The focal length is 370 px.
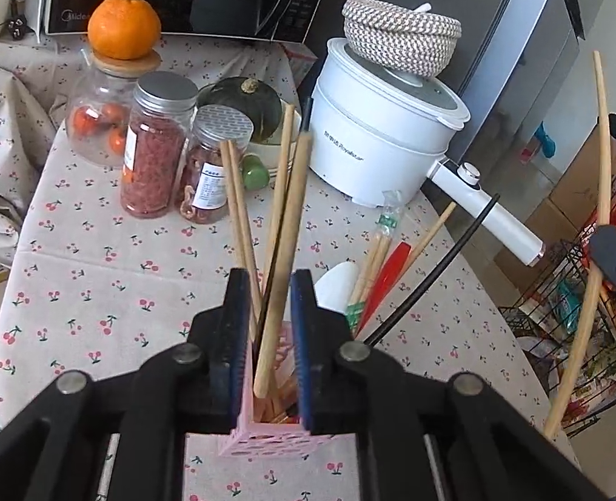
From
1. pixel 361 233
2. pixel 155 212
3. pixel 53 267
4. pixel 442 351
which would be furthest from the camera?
pixel 361 233

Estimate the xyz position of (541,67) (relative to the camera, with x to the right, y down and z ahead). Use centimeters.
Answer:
(55.6, -38.6, 66.0)

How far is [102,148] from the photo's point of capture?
1.236 feet

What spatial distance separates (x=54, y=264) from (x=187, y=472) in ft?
0.70

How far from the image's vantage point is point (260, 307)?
14.4cm

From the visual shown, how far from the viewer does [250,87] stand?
0.42m

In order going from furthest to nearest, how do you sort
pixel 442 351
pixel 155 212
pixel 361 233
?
pixel 361 233 → pixel 442 351 → pixel 155 212

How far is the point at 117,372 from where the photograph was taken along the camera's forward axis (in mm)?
257

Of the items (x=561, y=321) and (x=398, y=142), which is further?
(x=561, y=321)

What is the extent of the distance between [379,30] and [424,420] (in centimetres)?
48.1

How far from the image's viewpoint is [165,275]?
33.5cm

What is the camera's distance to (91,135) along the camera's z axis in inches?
14.41

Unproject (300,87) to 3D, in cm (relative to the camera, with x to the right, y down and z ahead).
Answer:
(-1.3, -35.6, 76.6)

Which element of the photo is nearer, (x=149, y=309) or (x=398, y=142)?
(x=149, y=309)

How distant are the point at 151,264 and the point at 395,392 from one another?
0.31 meters

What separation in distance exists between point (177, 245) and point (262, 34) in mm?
391

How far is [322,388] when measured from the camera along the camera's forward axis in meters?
0.08

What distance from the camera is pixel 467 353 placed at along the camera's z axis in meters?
0.42

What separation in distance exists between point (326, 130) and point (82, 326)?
38.2cm

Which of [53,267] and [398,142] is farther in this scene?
[398,142]

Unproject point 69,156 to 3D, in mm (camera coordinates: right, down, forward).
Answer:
(-286, -105, 372)

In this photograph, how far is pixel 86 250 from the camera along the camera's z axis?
1.017 ft

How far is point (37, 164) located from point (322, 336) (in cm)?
57.4
